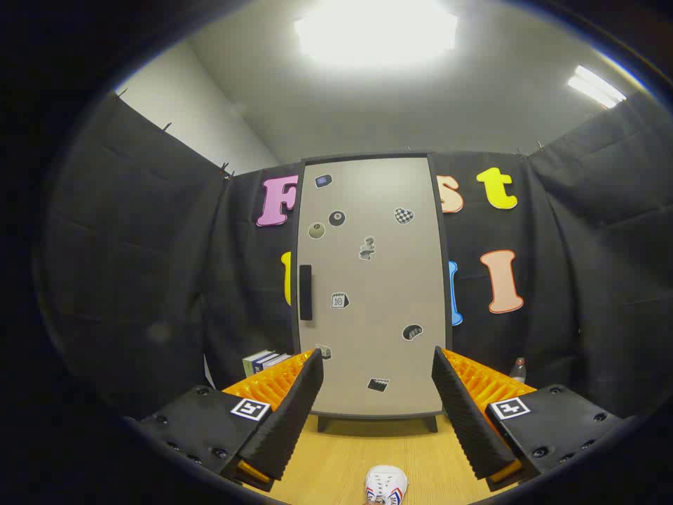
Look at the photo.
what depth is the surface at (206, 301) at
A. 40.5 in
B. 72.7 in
A

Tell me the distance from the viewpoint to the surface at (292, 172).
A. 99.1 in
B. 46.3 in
B

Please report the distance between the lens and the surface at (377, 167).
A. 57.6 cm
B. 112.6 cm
A

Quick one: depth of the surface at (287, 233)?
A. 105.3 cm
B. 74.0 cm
A

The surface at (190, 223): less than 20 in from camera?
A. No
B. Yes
A

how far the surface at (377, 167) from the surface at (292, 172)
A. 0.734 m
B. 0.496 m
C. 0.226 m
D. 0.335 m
A

